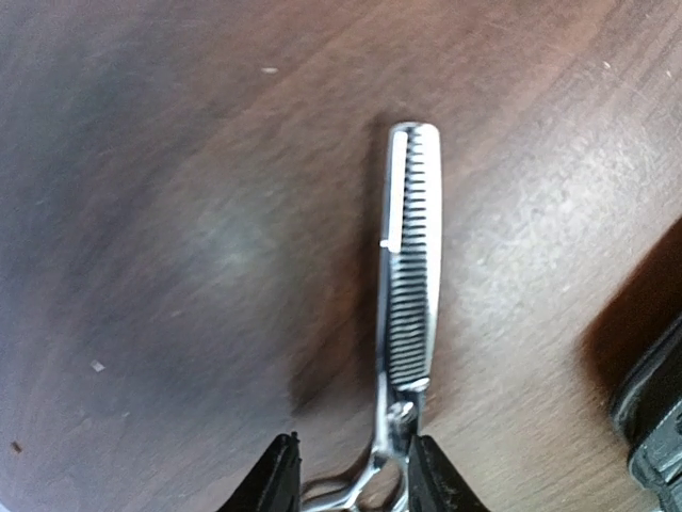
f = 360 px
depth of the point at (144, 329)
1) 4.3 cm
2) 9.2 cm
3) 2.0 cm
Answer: 2
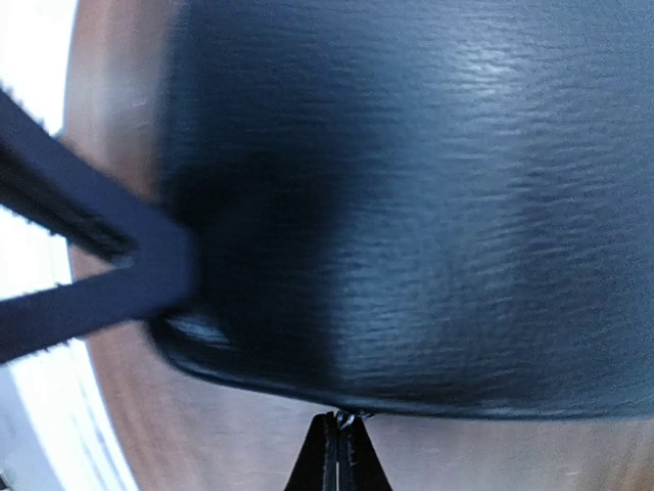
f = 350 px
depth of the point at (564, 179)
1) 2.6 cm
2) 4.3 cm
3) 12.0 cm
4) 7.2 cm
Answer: 4
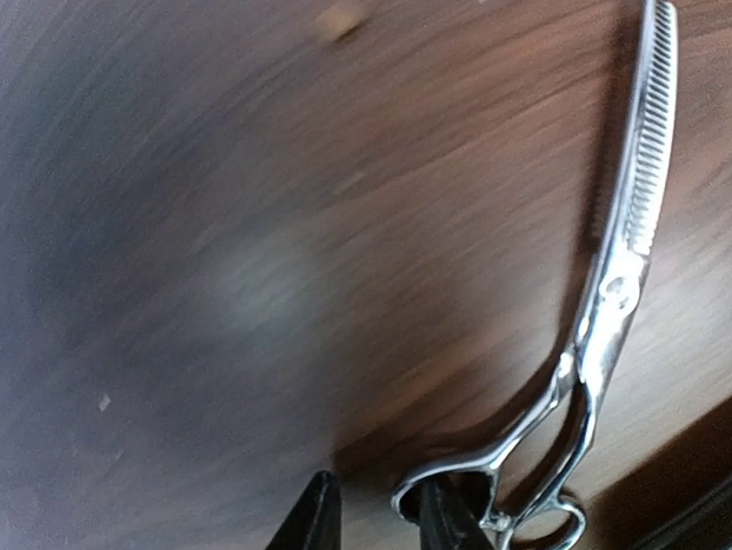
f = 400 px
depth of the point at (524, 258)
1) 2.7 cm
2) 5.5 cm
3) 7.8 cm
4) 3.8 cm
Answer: 3
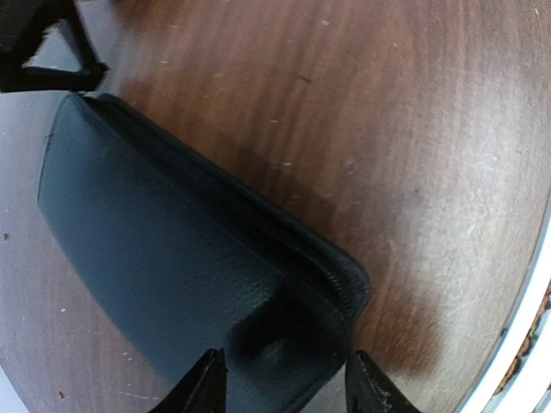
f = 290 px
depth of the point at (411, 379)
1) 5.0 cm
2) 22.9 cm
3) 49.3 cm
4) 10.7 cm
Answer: 4
